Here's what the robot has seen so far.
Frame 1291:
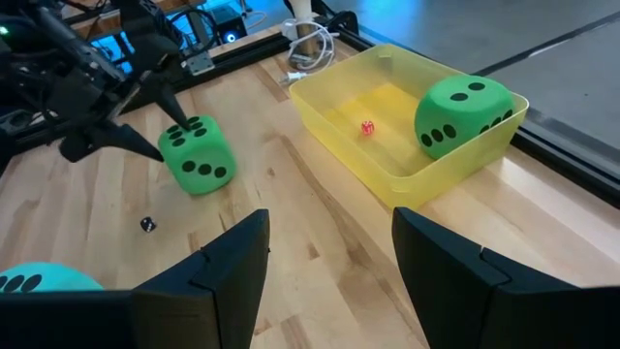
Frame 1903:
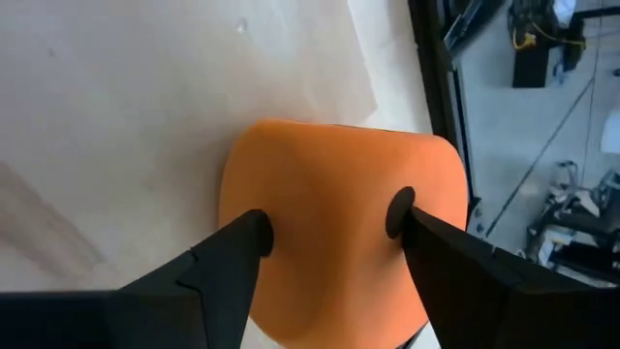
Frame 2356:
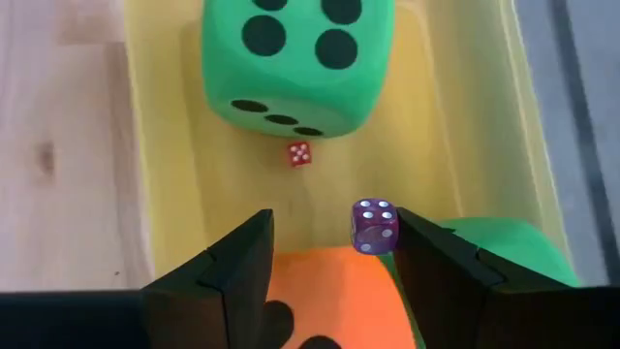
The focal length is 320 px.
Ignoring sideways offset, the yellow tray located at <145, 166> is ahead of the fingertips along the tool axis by 3 inches.
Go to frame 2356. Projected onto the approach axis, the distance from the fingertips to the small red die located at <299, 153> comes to 4 inches.
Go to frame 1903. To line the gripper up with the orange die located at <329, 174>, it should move 0 inches left and 1 inch up.
